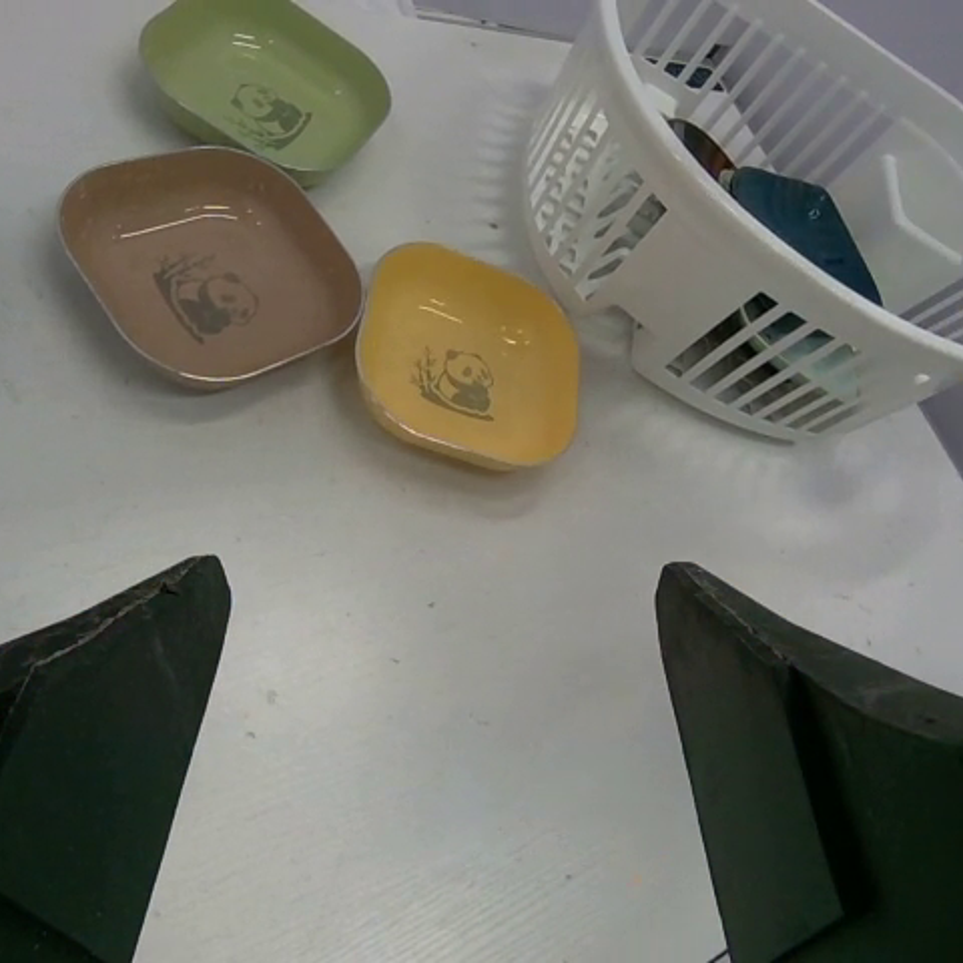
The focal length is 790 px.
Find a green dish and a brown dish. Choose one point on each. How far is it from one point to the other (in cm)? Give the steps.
Green dish: at (251, 75), depth ~ 53.1 cm
Brown dish: at (211, 261), depth ~ 45.5 cm
Gap in the image plane ~ 14.9 cm
Depth gap = 53.1 - 45.5 = 7.6 cm
Straight-line distance = sqrt(gap in the image plane**2 + depth gap**2) = sqrt(14.9**2 + 7.6**2) = 16.7 cm
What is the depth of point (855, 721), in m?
0.073
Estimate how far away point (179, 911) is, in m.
0.319
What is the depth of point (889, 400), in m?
0.547
